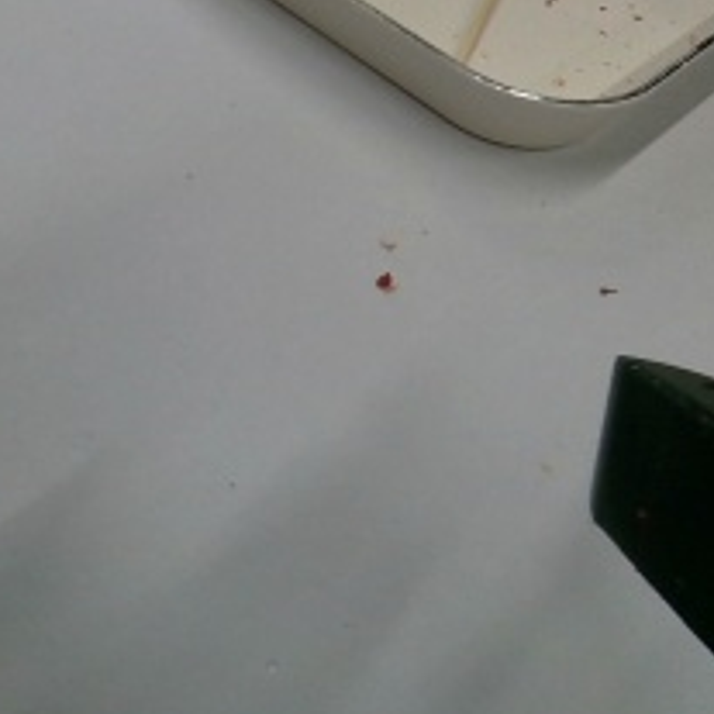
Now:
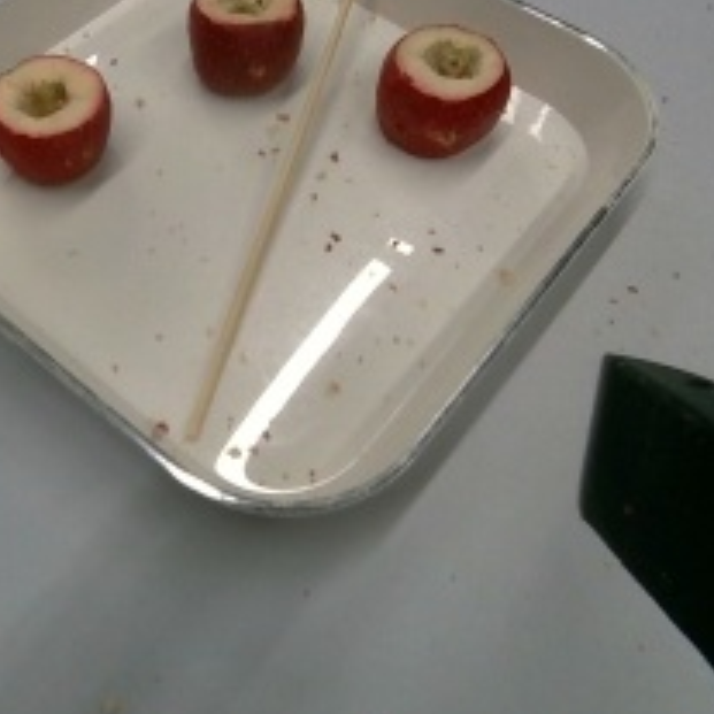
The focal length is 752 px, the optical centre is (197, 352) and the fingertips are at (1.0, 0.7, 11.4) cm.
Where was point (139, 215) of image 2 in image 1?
out of view
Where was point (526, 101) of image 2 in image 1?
out of view
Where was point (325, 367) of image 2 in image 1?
[548, 71]
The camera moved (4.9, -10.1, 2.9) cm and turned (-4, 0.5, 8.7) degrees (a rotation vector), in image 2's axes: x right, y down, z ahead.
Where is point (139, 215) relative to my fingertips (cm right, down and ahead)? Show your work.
Match in image 1: out of view, so can't triangulate
Depth ≈ 17.6 cm
Right of the camera = (x - centre x) * depth / focal length = (139 - 197) * 17.6 / 752 = -1.4 cm
Down from the camera = (y - centre y) * depth / focal length = (215 - 352) * 17.6 / 752 = -3.2 cm
From the fingertips = (right, down, depth) - fingertips = (-1.4, -3.2, 17.6) - (1.0, 0.7, 11.4) = (-2.4, -3.9, 6.2) cm
Between the fingers? no
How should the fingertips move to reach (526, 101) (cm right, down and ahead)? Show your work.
Match in image 1: out of view, so can't triangulate
Depth ≈ 19.4 cm
Right of the camera = (x - centre x) * depth / focal length = (526 - 197) * 19.4 / 752 = 8.5 cm
Down from the camera = (y - centre y) * depth / focal length = (101 - 352) * 19.4 / 752 = -6.5 cm
From the fingertips = (right, down, depth) - fingertips = (8.5, -6.5, 19.4) - (1.0, 0.7, 11.4) = (7.5, -7.2, 8.0) cm
Between the fingers? no
